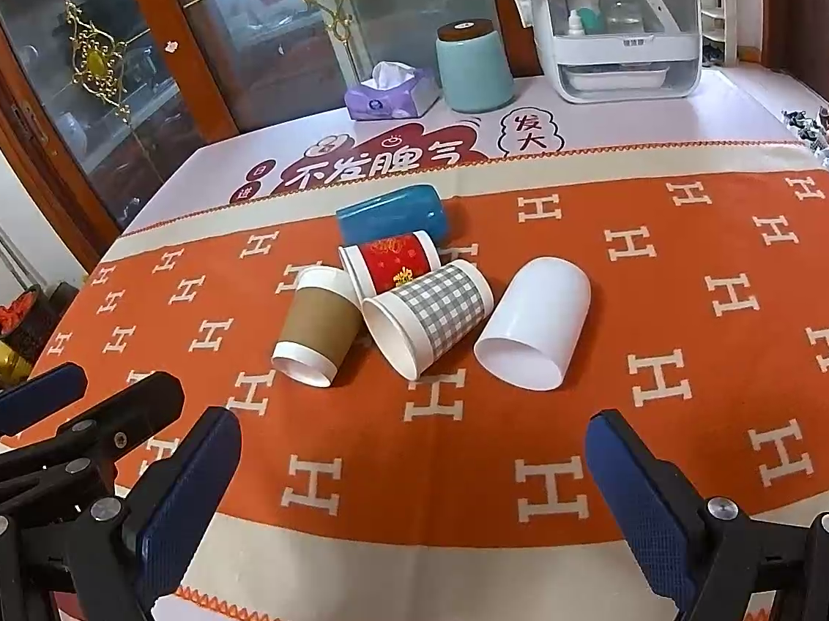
Prompt: If the plain white cup at (532, 323) were nudged slightly to the right from the camera's view, would the plain white cup at (532, 323) and the red cup at (390, 260) end up further apart or closer together?
Options: closer together | further apart
Response: further apart

Prompt: Would shifting the plain white cup at (532, 323) a little to the left in the picture bring it closer to the red cup at (390, 260) there?
Options: no | yes
Response: yes

Prompt: With a depth crop keeping only points closer than some threshold, which of the plain white cup at (532, 323) or the blue cup at (393, 214) could be kept while the other is removed?
Options: the blue cup | the plain white cup
Response: the plain white cup

